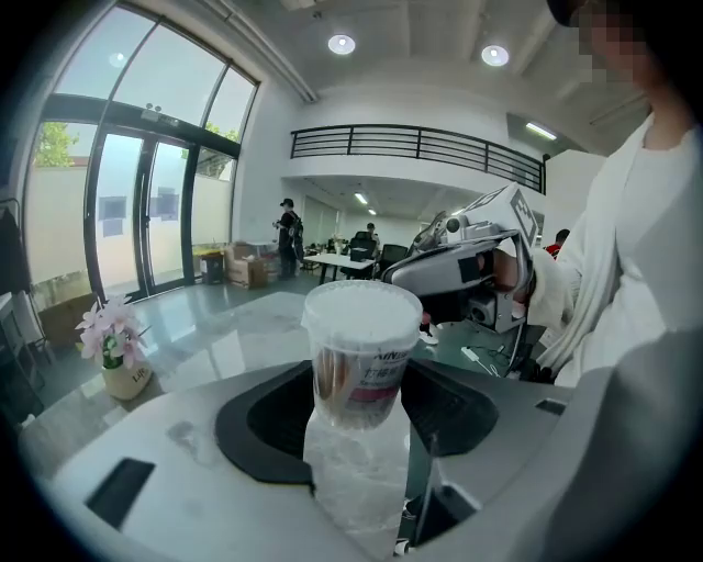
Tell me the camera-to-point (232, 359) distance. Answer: Around 0.34 m.
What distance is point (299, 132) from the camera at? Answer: About 3.23 m from the camera.
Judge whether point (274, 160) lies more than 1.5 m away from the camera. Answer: yes
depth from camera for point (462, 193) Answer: It's 3.17 m away.
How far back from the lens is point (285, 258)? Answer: It's 3.23 m away.
